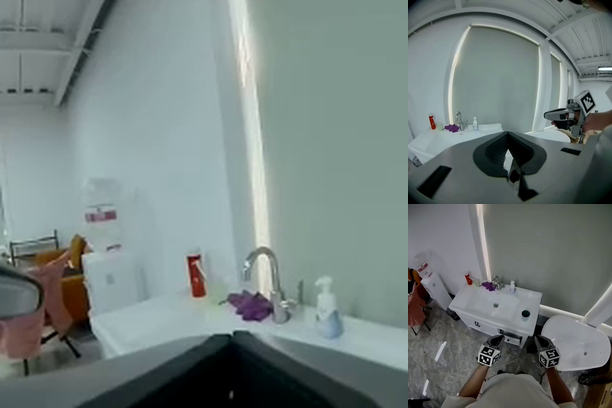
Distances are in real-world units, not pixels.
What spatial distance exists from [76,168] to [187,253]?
10.472ft

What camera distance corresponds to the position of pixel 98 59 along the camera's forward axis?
2.532m

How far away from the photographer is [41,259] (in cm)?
368.8

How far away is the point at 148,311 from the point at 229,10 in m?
1.283

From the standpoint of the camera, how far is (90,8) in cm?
208.6

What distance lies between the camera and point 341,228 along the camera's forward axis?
89.2 centimetres

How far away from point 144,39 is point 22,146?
3777 millimetres

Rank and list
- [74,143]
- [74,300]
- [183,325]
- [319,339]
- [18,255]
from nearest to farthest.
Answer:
[319,339]
[183,325]
[74,300]
[74,143]
[18,255]

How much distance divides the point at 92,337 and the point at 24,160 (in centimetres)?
329.8

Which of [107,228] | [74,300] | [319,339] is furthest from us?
[74,300]

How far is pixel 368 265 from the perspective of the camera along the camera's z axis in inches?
32.45

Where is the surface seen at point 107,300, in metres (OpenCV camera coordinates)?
(-0.627, 0.624, 1.841)

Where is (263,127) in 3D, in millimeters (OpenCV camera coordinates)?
(234, -307, 1127)

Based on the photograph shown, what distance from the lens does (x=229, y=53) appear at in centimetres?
110.6

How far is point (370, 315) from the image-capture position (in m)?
0.830

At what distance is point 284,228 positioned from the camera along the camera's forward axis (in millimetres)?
1101

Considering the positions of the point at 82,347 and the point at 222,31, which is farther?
the point at 82,347

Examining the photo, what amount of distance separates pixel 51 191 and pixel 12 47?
2.524 m

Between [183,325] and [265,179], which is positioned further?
[265,179]

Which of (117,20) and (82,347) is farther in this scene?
(82,347)

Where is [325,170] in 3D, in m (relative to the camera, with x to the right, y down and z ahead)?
(0.400, -0.111, 0.914)

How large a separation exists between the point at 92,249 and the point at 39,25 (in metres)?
2.390

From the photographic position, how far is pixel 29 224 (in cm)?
441.6
